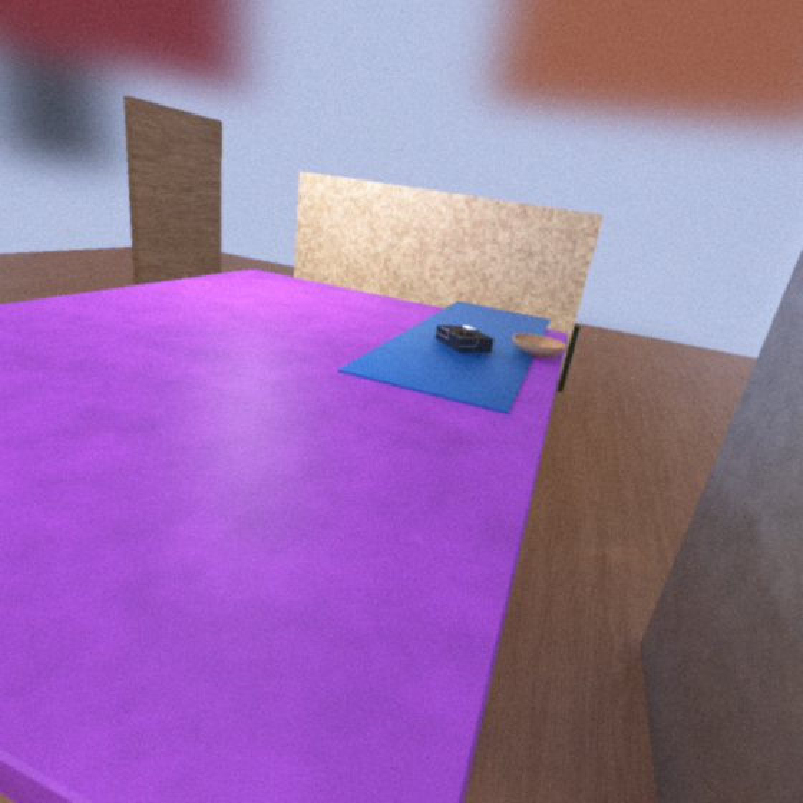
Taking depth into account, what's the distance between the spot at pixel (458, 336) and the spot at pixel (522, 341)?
11.2 centimetres

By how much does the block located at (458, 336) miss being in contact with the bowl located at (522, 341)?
4.7 centimetres

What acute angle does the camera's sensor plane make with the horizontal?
68°

